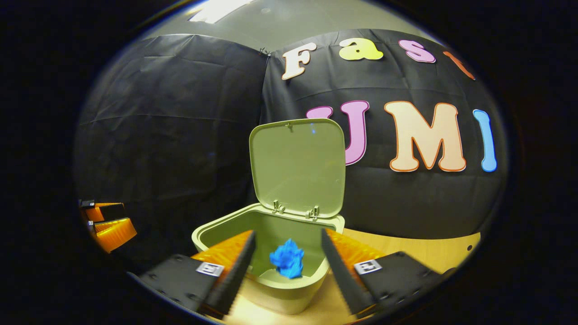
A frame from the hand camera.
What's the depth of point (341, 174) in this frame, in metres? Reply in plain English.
Point (341, 174) lies at roughly 0.238 m from the camera.
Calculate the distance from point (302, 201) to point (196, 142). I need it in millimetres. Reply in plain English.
Going straight from point (302, 201) to point (196, 142) covers 625 mm.
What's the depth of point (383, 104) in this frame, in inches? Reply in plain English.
The depth of point (383, 104) is 17.0 in.
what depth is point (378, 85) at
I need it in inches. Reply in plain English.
Point (378, 85) has a depth from the camera of 16.7 in.
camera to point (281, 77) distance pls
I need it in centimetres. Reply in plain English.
Point (281, 77) sits 76.0 cm from the camera.
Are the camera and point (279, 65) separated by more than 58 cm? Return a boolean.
true
